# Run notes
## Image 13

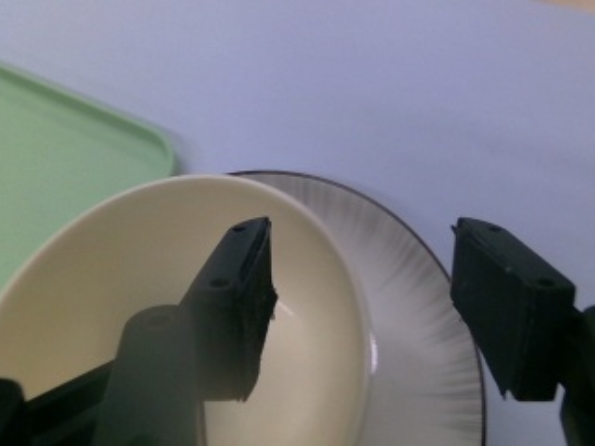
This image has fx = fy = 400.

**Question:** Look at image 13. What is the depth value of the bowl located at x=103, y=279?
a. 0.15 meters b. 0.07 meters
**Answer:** a. 0.15 meters

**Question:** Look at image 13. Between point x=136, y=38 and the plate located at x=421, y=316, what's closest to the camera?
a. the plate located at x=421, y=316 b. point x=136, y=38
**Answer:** a. the plate located at x=421, y=316

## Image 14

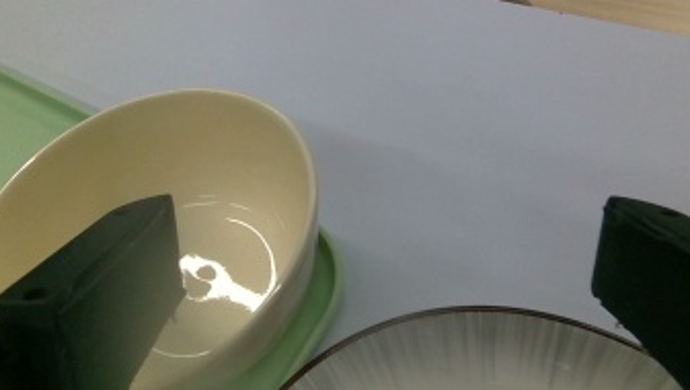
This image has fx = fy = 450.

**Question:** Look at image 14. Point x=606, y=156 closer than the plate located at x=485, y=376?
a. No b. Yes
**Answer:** a. No

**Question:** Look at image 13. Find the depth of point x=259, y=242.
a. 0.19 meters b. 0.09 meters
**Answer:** b. 0.09 meters

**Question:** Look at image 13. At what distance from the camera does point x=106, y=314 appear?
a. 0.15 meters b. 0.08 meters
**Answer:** a. 0.15 meters

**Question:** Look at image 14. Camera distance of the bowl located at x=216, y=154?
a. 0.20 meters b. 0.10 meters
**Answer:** a. 0.20 meters

